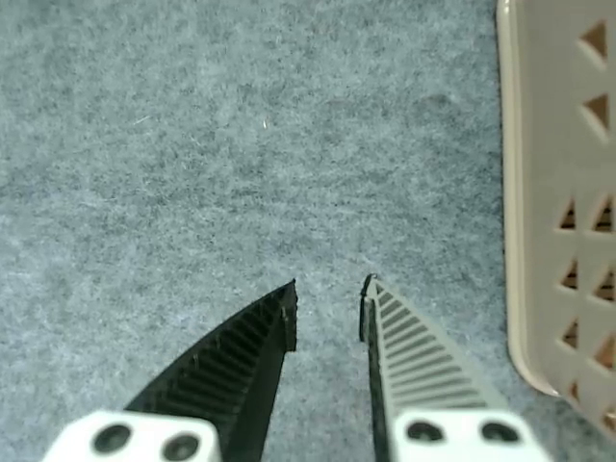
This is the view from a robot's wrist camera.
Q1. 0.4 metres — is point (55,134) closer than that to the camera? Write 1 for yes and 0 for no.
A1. 1

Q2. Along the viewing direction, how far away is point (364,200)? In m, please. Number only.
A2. 0.154

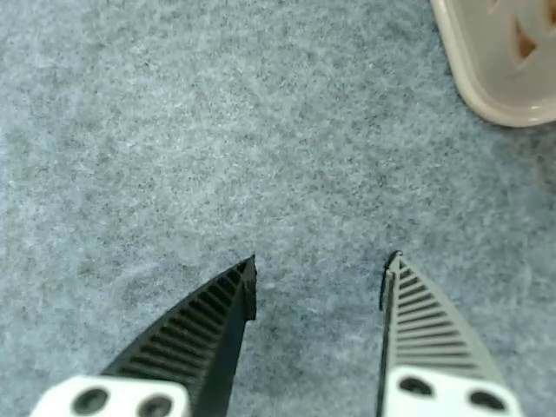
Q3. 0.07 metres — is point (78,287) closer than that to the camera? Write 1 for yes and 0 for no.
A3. 0

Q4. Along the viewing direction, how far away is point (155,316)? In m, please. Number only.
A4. 0.133

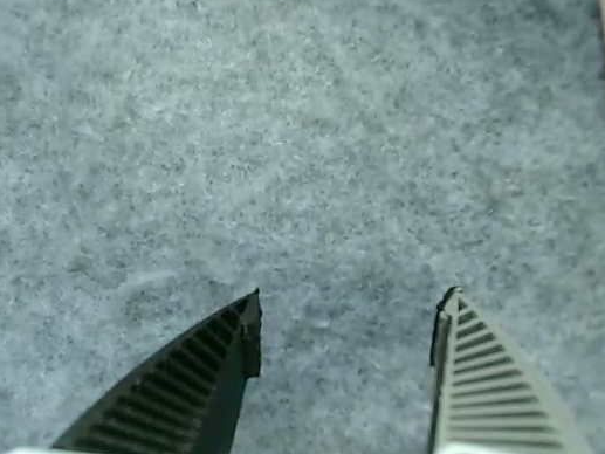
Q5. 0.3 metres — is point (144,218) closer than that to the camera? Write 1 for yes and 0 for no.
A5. 1

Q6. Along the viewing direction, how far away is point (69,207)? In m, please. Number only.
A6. 0.141

